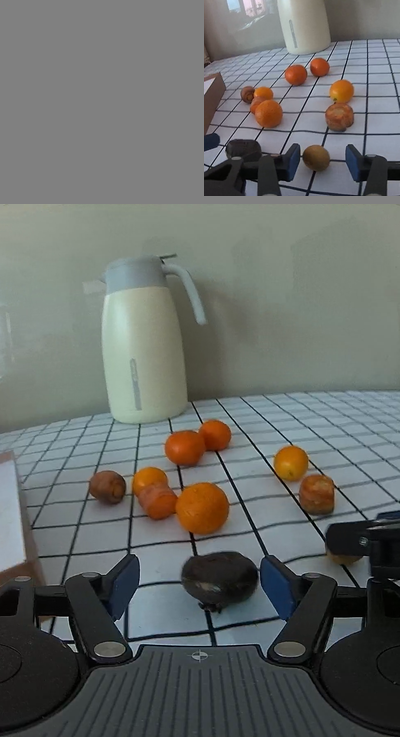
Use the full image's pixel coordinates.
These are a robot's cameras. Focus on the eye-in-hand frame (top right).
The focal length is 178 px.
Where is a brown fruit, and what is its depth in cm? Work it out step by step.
Pixel: (316, 157)
Edge pixels: (305, 148), (327, 167)
Apparent size = sqrt((327 - 305)**2 + (167 - 148)**2) = 29 px
Actual size ~ 2.7 cm
Distance = focal length * actual size / apparent size = 178 * 2.7 / 29 = 16.6 cm
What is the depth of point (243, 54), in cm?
67.4
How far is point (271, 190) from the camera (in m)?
0.06
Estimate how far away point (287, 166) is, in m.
0.09
